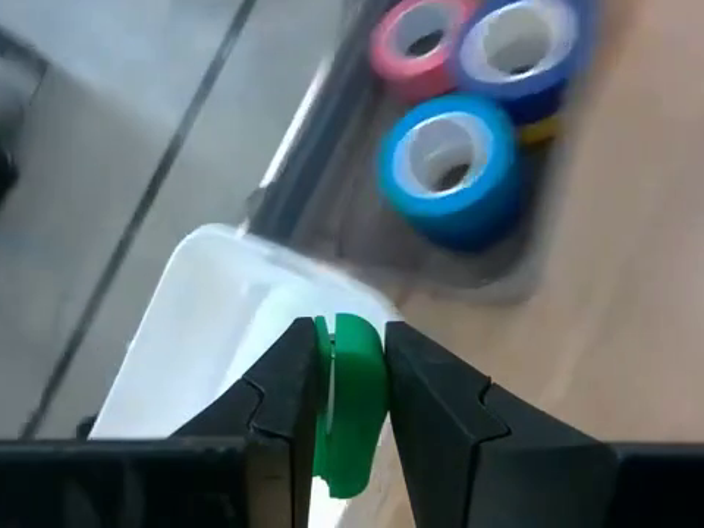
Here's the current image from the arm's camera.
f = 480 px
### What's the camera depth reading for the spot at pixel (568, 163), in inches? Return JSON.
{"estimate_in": 10.2}

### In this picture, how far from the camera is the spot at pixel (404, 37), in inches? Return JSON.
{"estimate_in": 11.5}

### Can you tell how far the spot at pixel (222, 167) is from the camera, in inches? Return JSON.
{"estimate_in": 66.3}

